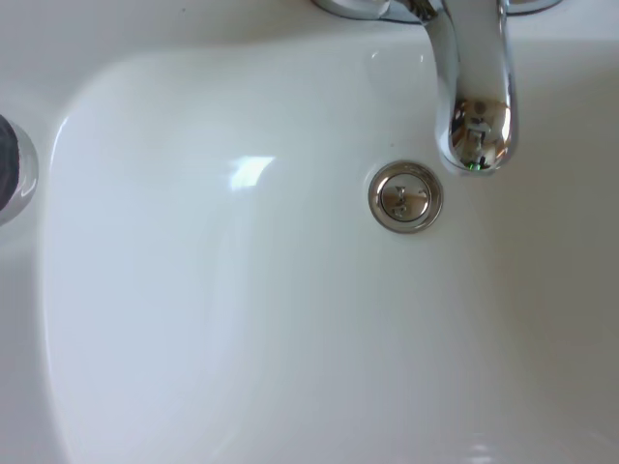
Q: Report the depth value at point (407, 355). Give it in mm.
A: Approximately 335 millimeters.
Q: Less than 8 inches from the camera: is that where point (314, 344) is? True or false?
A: false
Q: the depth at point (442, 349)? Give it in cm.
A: About 33.5 centimeters from the camera.
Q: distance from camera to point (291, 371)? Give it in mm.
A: Roughly 334 millimeters.
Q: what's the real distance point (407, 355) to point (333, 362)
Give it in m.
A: It comes to 0.043 meters.
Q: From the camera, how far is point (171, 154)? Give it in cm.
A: It's roughly 32.8 centimeters from the lens.
